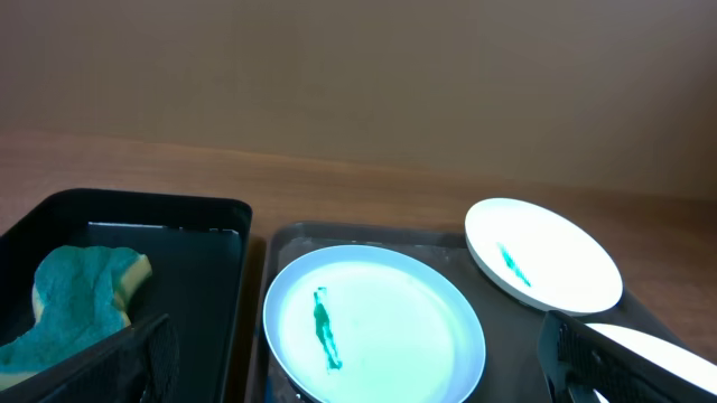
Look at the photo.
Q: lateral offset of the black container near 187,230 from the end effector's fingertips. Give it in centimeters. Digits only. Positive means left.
18.0
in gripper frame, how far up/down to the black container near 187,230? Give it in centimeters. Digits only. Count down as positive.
12.2
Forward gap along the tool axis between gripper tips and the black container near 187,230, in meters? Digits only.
0.259
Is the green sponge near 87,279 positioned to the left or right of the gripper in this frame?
left
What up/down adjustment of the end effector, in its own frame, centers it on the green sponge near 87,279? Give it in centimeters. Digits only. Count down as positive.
9.9
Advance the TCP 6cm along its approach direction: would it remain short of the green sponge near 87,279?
yes
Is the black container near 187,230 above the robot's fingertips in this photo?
yes
